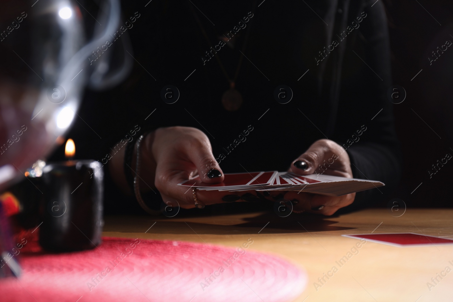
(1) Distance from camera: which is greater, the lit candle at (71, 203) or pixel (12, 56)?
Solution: The lit candle at (71, 203).
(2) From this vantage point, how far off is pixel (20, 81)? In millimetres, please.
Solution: 315 mm.
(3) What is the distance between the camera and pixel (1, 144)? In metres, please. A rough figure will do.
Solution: 0.30 m.
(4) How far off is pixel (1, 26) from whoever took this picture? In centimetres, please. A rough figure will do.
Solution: 31 cm.
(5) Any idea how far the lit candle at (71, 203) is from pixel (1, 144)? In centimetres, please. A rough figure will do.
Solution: 9 cm.
